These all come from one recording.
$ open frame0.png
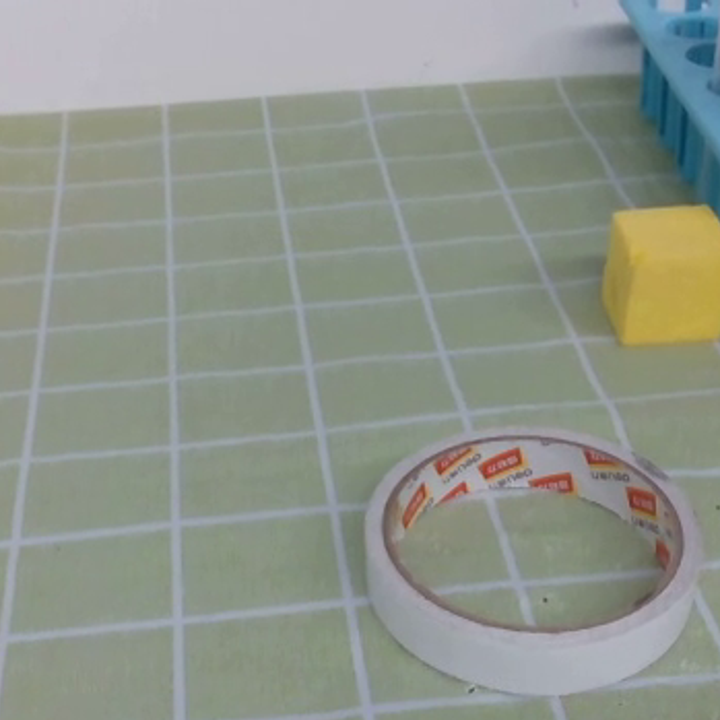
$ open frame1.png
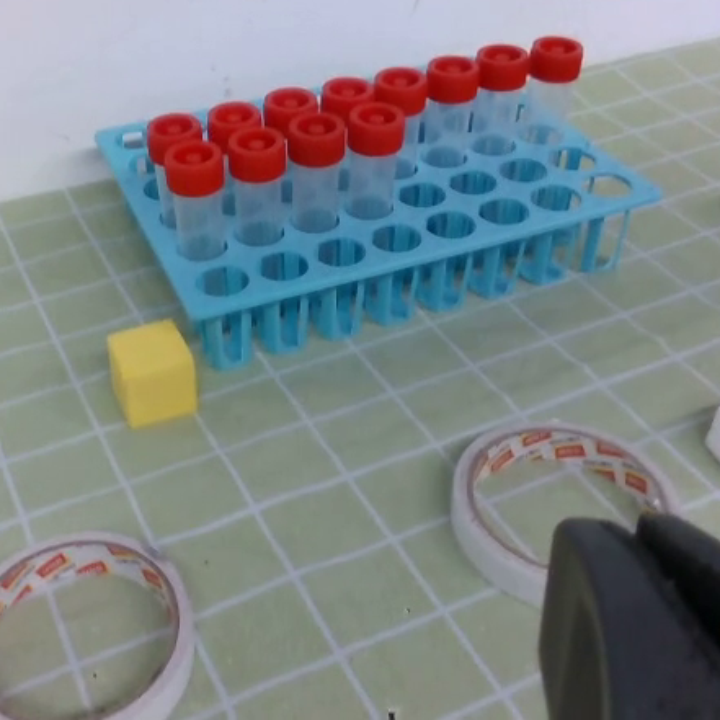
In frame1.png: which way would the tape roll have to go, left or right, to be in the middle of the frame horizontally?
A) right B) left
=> A) right
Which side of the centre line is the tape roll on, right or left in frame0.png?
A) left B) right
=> B) right
